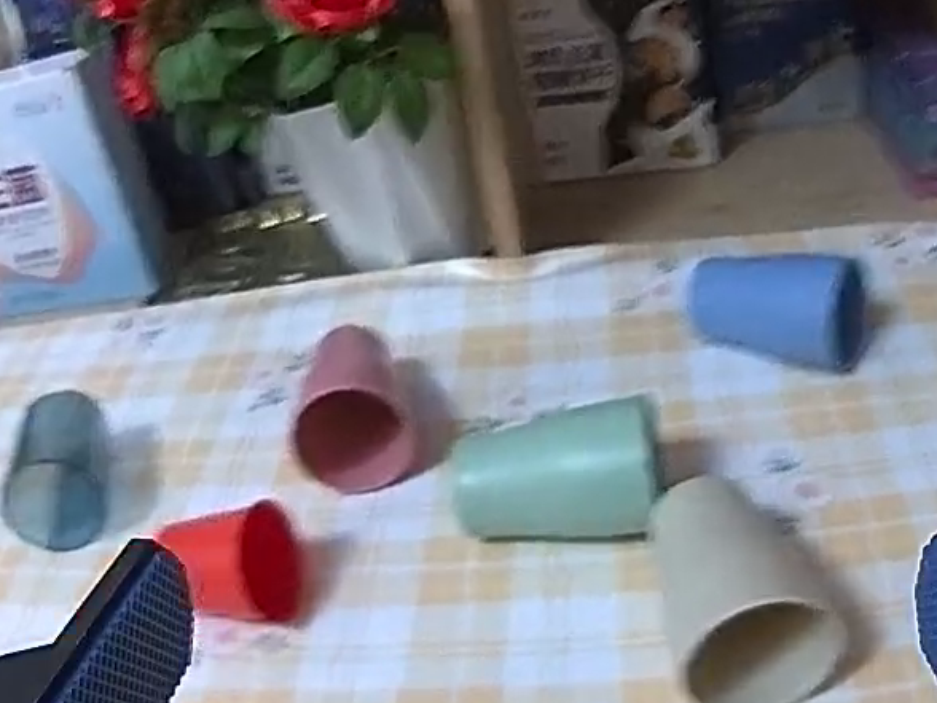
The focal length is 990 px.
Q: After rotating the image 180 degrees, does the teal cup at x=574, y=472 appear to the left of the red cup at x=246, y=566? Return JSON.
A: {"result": "yes"}
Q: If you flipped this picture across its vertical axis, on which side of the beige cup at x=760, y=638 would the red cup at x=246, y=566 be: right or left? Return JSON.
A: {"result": "right"}
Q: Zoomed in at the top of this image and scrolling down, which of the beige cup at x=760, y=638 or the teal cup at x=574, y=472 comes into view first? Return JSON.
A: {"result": "the teal cup"}
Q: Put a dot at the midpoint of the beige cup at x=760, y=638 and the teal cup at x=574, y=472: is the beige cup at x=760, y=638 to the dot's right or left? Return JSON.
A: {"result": "right"}
